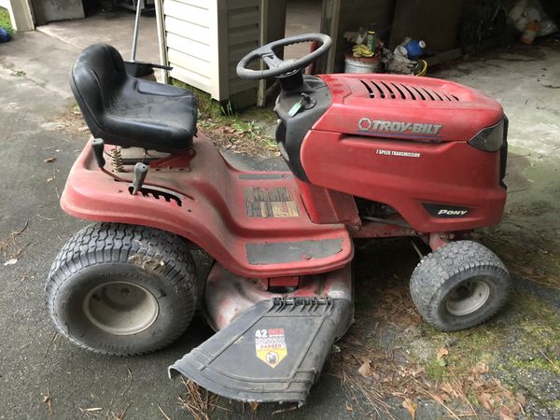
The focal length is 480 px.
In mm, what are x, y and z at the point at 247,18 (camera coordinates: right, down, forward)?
(-295, -1755, 4348)

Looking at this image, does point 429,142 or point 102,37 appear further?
point 102,37

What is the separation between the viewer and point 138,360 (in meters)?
2.22

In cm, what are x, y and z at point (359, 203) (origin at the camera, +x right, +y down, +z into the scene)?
(41, -3, 245)

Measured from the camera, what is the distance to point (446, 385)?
7.07 feet

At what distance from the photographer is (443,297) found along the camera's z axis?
2215 mm

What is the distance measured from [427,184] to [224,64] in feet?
9.13

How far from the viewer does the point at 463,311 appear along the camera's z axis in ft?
7.76

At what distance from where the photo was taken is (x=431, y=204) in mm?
2271

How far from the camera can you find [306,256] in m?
2.28

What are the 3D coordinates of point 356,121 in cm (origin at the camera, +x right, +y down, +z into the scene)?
(33, -39, 208)

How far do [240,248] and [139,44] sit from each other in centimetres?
549

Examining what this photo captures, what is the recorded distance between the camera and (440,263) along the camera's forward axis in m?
2.22

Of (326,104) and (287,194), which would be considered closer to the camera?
(326,104)

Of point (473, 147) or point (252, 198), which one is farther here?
point (252, 198)

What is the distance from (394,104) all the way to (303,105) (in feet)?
1.33

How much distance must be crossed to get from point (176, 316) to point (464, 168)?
1467 mm

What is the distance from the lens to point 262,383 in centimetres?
187

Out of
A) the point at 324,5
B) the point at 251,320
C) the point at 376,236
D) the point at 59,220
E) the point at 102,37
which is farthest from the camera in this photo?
the point at 102,37

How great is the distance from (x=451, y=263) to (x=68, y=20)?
7.91 metres

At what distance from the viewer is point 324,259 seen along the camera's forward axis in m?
2.25

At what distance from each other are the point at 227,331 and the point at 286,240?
560 mm

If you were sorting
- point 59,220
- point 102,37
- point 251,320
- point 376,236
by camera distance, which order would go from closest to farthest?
point 251,320
point 376,236
point 59,220
point 102,37
